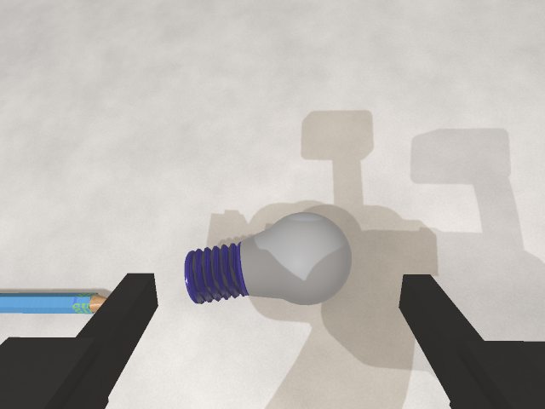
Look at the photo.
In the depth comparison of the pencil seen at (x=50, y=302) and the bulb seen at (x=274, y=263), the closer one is the bulb.
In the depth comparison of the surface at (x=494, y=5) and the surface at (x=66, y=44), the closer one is the surface at (x=494, y=5).
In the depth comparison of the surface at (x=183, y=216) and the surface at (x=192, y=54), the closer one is the surface at (x=183, y=216).
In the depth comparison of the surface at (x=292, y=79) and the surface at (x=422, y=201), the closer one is the surface at (x=422, y=201).
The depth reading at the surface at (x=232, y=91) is 22.6 cm.
